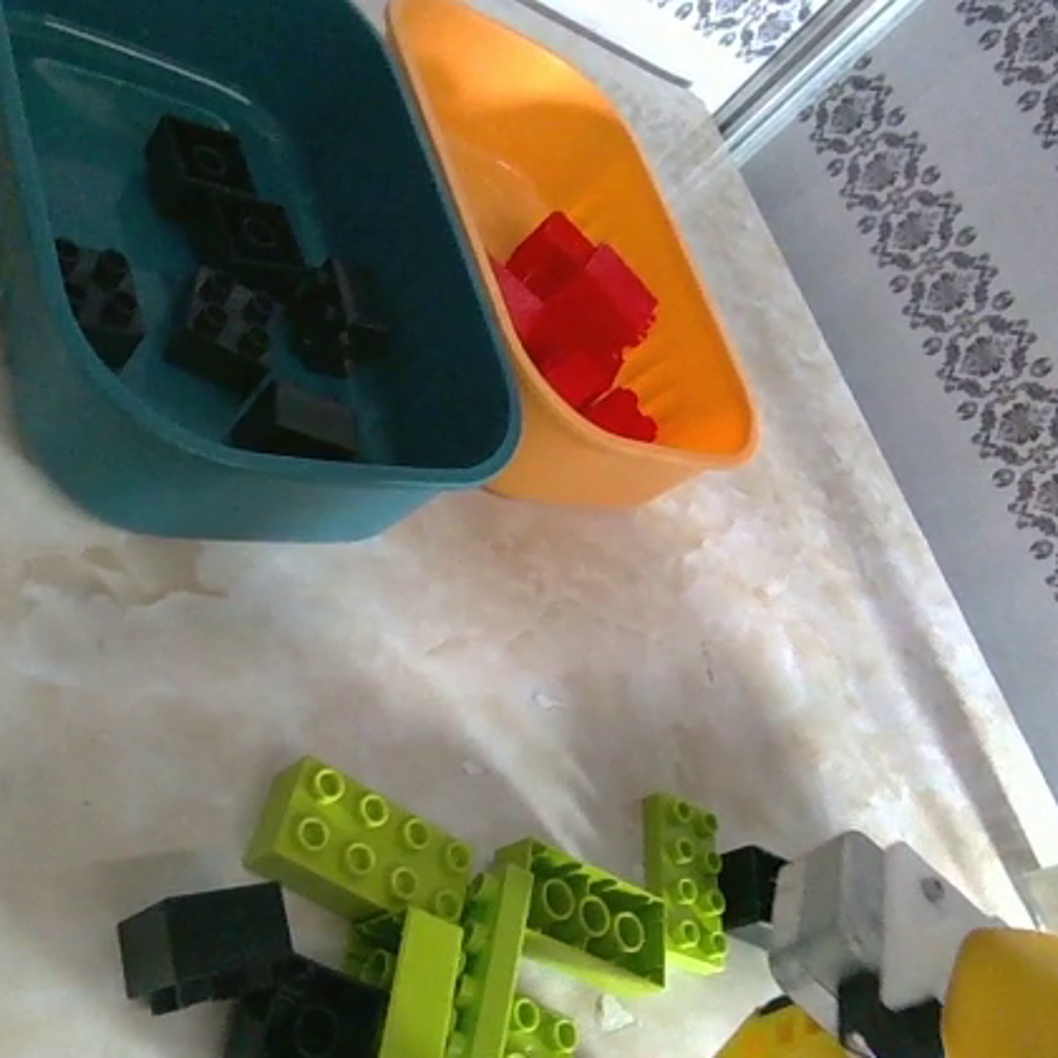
**Question:** If air were blown at the eight-stud lime brick at (336, 842) from the outside inward toward the photo's middle, which way would the eight-stud lime brick at (336, 842) be pushed, right or left?
**Answer:** right

**Question:** If this photo were printed mirror-reversed across a two-page spread, which page would the eight-stud lime brick at (336, 842) be on, right or left?
**Answer:** right

**Question:** If I push the small dark block at (306, 1034) from its right side, will it move away from the centre or toward the centre of the photo?
**Answer:** away from the centre

